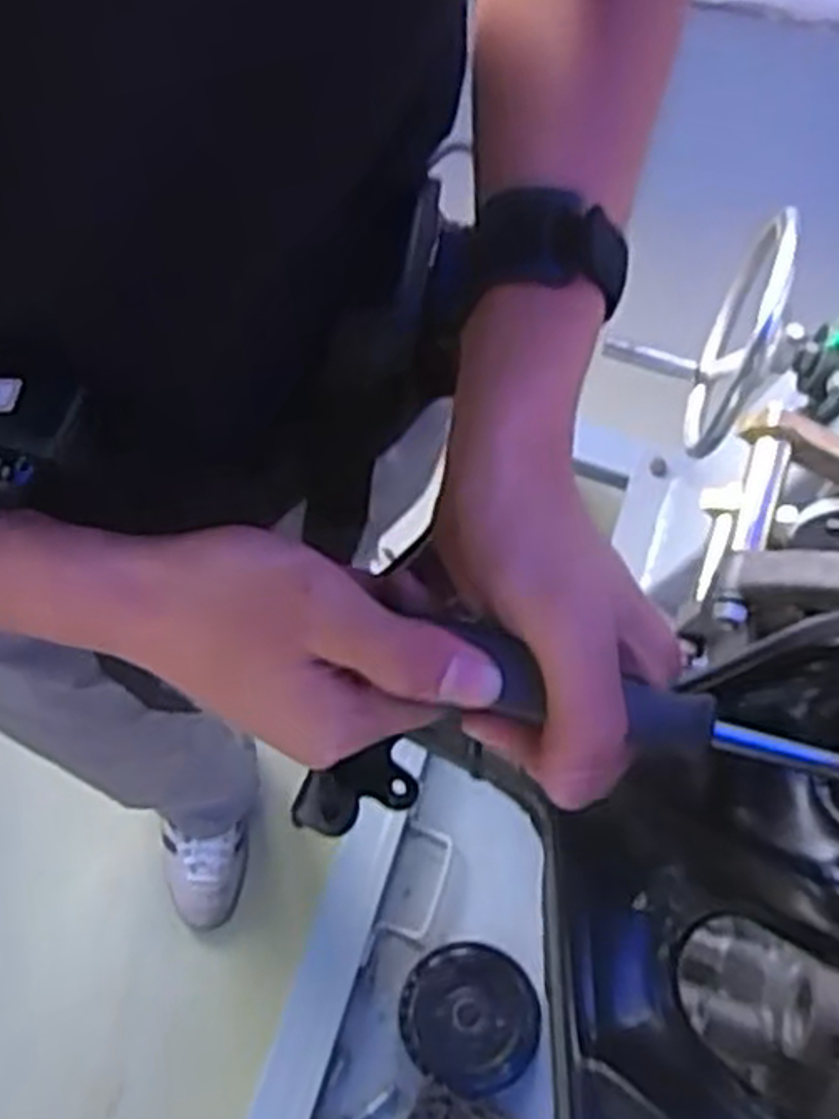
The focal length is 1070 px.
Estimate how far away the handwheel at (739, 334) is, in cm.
79.2
